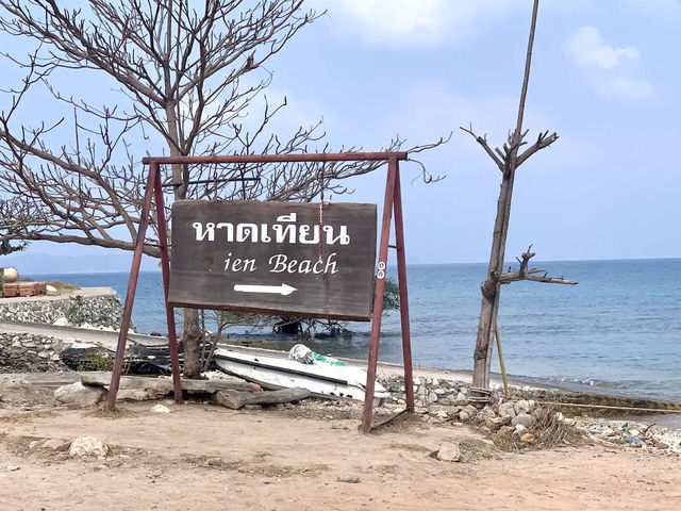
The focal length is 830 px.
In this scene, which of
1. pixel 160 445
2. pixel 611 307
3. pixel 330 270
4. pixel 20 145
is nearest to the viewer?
pixel 160 445

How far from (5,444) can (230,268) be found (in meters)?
2.97

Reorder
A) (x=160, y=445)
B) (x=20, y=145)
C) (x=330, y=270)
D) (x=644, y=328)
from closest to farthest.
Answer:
(x=160, y=445) → (x=330, y=270) → (x=20, y=145) → (x=644, y=328)

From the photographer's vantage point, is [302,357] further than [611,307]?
No

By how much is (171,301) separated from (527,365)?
85.8ft

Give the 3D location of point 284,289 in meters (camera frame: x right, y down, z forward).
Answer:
(-0.59, 0.36, 8.76)

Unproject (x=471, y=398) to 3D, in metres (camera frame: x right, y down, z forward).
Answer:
(1.63, 1.78, 10.27)

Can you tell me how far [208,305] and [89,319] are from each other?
2686 centimetres

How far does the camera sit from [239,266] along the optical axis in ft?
29.5

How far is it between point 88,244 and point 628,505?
776cm

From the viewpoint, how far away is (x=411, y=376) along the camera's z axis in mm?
9398

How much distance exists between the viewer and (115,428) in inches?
313

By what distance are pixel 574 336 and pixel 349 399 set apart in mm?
34942

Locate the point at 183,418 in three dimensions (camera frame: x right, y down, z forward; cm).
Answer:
(-166, 173, 874)

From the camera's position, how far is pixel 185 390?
9.99 metres

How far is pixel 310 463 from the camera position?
22.1 feet

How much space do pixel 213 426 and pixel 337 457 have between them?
1.84 meters

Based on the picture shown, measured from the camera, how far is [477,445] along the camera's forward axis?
8211mm

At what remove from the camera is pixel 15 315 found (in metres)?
30.8

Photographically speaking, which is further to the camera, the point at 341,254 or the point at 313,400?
the point at 313,400

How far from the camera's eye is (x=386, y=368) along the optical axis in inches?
840

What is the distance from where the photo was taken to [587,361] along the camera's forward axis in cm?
3478

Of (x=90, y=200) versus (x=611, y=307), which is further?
(x=611, y=307)
